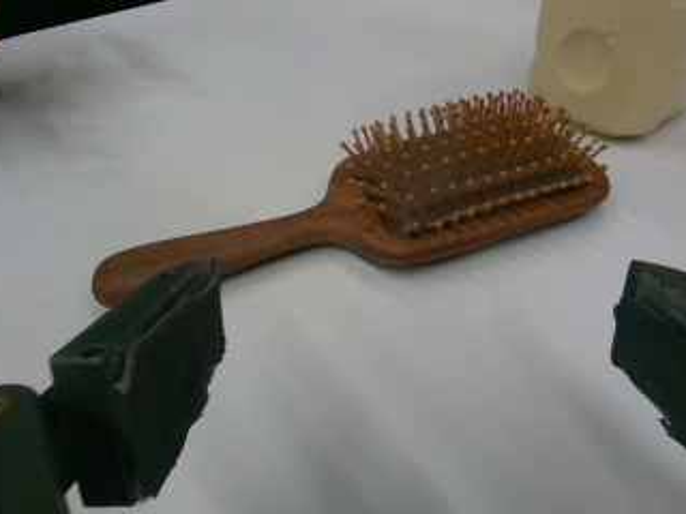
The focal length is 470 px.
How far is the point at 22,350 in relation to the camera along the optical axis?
0.20 m

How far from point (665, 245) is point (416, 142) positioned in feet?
0.41

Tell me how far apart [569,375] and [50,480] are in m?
0.16

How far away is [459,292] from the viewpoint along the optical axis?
196mm

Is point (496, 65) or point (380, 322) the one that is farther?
point (496, 65)

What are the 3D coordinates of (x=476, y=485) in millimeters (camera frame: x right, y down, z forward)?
(42, 71, 142)

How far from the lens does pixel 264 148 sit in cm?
28.9

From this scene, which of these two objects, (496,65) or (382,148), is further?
(496,65)

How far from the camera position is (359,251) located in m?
0.21

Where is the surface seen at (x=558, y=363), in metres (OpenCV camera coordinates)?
(0.080, 0.039, 0.168)

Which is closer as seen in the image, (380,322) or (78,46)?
(380,322)

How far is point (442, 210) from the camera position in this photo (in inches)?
8.03

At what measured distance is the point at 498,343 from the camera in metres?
0.18

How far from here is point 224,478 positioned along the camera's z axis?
0.501 ft

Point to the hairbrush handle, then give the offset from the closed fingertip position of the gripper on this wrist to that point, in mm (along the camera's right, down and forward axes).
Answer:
[228, 245], offset (-65, -12, 95)

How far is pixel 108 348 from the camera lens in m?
0.07

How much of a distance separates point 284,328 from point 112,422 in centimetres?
12.7

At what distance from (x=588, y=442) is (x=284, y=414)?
0.10 m
